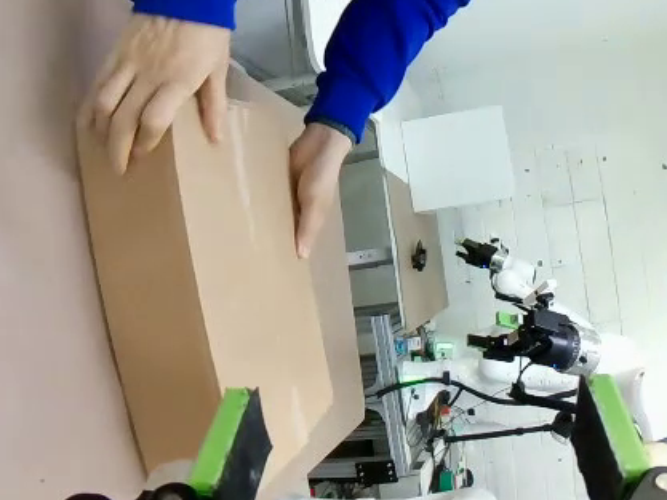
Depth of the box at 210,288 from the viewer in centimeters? Somewhere near 46.4 centimeters.
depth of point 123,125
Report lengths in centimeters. The depth is 40.5 centimeters.
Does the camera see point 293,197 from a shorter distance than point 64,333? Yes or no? no
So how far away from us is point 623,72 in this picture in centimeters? Roughly 286.3 centimeters from the viewpoint.
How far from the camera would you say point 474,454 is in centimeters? 324.1 centimeters from the camera.
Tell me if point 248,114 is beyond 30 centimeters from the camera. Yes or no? yes
